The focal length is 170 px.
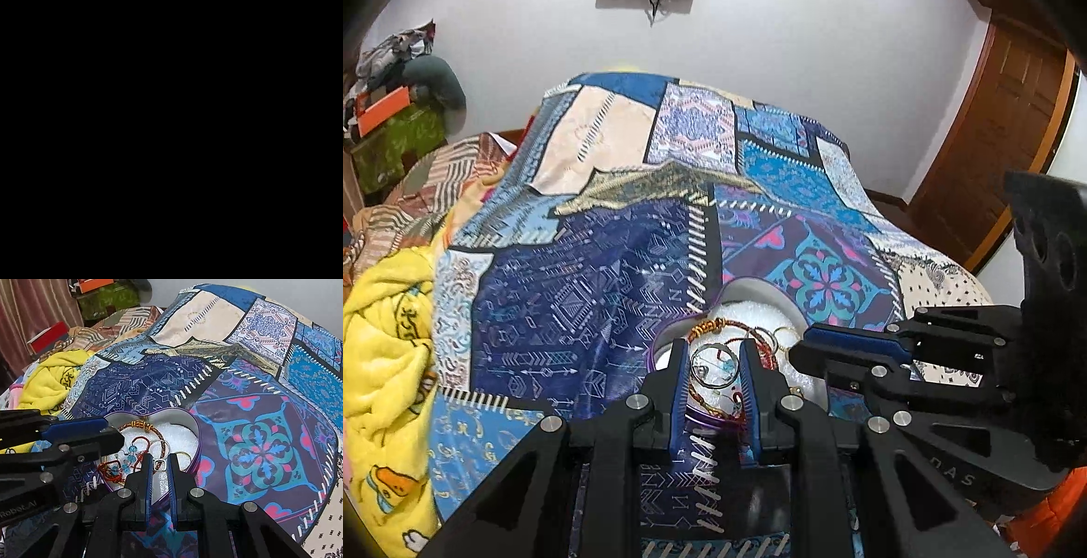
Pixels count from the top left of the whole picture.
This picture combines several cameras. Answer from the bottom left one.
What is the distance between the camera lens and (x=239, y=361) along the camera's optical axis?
0.24 m

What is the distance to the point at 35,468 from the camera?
0.220ft

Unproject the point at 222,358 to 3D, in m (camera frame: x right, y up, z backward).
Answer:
(0.078, 0.088, -0.237)

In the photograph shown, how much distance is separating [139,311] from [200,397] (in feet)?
2.96

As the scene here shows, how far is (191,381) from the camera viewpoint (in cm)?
21.4

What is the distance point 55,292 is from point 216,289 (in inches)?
60.34

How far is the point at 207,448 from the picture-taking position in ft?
0.55

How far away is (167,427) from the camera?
0.16 metres

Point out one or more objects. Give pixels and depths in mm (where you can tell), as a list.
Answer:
- heart-shaped purple tin [196,447]: 139 mm
- patchwork bedspread [259,388]: 195 mm
- small silver ring [159,464]

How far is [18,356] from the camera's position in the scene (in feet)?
3.40

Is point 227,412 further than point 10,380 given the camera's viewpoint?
No

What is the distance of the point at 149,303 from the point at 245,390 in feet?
5.44

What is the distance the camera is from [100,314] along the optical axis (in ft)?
3.96

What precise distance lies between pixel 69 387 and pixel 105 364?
0.13 m

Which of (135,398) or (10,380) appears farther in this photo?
(10,380)

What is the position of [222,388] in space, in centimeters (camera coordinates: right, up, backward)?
(6.2, 3.5, -19.9)

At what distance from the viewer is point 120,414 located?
0.532ft

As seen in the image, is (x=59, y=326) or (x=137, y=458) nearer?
(x=137, y=458)
